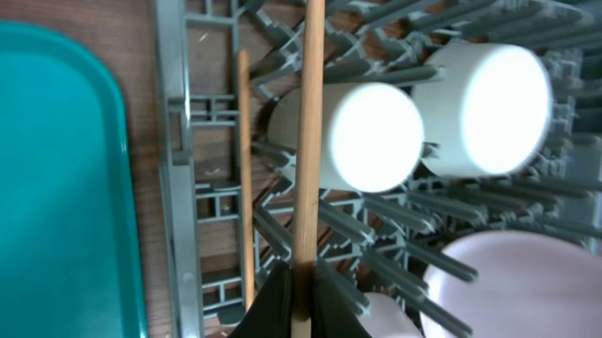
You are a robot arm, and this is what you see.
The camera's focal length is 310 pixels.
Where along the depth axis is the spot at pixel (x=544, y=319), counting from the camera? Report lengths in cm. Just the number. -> 24.6
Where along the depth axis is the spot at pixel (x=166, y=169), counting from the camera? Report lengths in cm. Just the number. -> 13.7
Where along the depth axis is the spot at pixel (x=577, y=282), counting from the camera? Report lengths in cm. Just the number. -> 22.9
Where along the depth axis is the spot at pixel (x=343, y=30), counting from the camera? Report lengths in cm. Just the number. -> 25.9
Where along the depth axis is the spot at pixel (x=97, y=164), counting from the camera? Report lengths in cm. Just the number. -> 20.5
